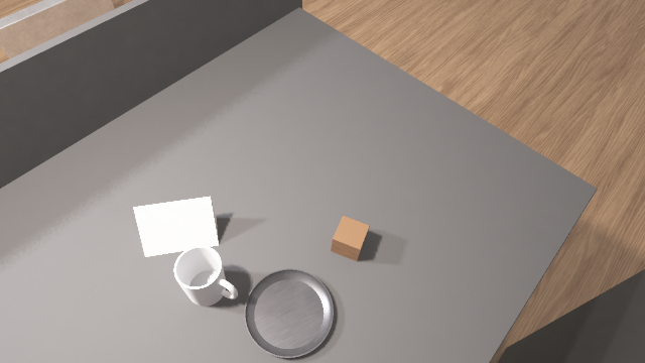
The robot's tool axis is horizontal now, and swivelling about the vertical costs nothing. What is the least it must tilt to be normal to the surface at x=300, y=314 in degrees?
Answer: 90
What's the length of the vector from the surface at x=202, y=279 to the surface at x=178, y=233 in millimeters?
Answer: 95
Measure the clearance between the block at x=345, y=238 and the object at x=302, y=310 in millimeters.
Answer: 63
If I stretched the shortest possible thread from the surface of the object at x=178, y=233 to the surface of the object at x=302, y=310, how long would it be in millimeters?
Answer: 111
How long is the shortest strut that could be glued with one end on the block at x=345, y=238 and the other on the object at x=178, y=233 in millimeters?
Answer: 210
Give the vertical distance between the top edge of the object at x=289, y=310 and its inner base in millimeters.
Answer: 11
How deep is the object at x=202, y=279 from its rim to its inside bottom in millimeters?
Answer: 90
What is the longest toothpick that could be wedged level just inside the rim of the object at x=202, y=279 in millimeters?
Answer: 67
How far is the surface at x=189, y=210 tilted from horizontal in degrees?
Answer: 52
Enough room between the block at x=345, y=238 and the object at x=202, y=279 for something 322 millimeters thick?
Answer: Nope.
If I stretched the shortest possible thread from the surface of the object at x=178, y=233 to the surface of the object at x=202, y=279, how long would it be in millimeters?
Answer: 45
